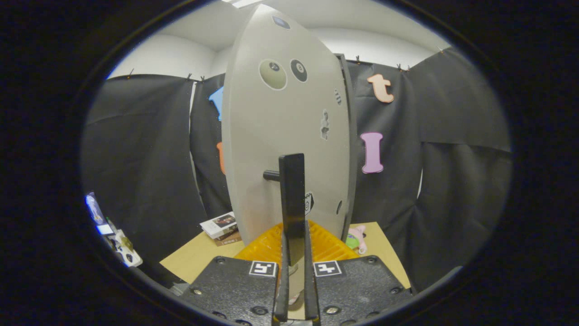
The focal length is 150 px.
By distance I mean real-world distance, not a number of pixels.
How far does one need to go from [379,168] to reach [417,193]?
490 mm

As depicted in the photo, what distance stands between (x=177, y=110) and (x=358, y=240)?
1666mm

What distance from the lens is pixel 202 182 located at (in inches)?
43.72

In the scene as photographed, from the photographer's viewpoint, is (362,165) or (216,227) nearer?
(216,227)

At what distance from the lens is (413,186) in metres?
0.926

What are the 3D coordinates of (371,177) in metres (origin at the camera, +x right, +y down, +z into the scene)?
(0.580, 0.076, 1.002)

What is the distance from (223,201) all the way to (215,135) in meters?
0.620

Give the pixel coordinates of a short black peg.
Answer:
[271, 175]

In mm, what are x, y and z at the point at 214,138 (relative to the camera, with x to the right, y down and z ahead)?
(-629, -275, 1045)

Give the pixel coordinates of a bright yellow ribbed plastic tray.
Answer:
(325, 246)

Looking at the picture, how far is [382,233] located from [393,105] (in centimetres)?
105.3

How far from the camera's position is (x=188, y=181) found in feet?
3.348

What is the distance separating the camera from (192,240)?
0.632 meters

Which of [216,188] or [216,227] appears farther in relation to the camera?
[216,188]

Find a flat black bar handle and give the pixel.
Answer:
(292, 203)

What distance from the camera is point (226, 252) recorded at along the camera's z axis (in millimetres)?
591

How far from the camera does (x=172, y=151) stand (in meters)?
0.882

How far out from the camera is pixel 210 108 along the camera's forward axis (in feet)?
3.340

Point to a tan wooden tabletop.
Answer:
(195, 260)

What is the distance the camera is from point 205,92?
1.009 meters
